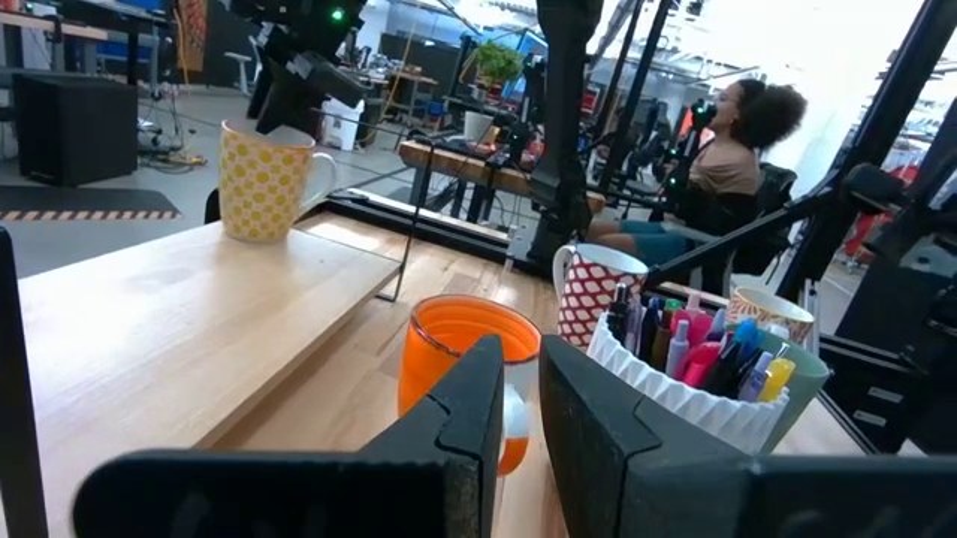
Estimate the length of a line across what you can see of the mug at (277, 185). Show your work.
Physical size: about 11.4 cm
Edge pixels: (275, 240), (280, 127)
Size in the image = sqrt((280 - 275)^2 + (240 - 127)^2) = 113 px
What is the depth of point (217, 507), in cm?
3.5
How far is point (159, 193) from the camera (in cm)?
291.4
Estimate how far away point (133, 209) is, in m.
2.590
